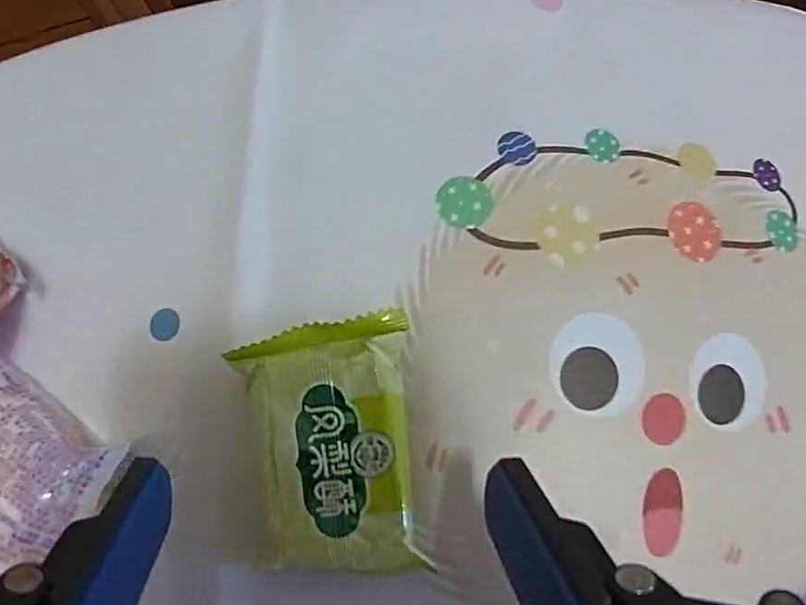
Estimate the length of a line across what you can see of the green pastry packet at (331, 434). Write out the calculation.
Real size ≈ 6.4 cm
Edges: (313, 324), (355, 570)
Size in pixels = √((355 - 313)² + (570 - 324)²) = 250 px
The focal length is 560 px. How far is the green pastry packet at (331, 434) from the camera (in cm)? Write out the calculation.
Depth = focal length × real size / size in pixels = 560 × 6.4 / 250 = 14.3 cm
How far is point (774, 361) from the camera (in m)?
0.133
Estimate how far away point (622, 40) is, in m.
0.166
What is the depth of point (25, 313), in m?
0.180
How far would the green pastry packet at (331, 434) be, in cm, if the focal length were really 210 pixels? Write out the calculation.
Depth = focal length × real size / size in pixels = 210 × 6.4 / 250 = 5.4 cm
